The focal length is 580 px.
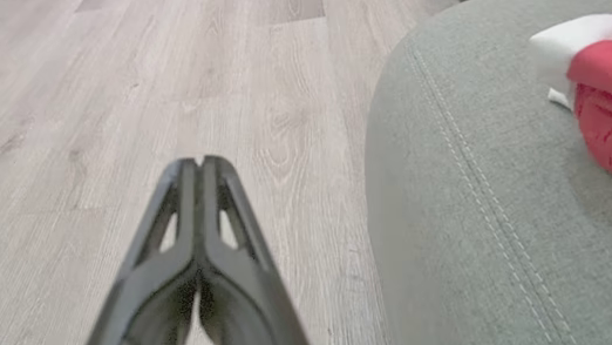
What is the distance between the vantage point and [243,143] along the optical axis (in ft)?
3.287

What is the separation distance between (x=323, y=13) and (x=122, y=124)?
1.820 feet

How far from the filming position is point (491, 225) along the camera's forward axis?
33.1cm

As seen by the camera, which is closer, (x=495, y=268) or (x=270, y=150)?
(x=495, y=268)

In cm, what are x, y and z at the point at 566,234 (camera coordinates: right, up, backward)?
(11.9, -2.7, -30.7)

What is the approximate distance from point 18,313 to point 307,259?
1.279 feet

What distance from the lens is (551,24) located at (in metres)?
0.451

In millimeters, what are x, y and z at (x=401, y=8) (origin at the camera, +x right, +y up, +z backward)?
(210, 362, -1326)

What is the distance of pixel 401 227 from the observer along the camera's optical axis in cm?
41.0

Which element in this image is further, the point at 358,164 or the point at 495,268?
the point at 358,164

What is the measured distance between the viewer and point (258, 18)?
1.399 m

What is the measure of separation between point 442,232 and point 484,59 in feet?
0.500

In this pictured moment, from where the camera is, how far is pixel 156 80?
122.0 centimetres

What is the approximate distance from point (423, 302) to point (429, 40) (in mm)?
228

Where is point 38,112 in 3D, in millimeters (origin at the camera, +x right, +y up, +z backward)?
(-569, 120, -1175)

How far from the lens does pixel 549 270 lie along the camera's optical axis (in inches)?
11.79

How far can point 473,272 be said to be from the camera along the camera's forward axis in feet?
1.064

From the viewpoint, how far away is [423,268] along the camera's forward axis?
367 millimetres

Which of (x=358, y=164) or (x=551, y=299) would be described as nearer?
(x=551, y=299)

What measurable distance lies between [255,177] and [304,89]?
25.7cm
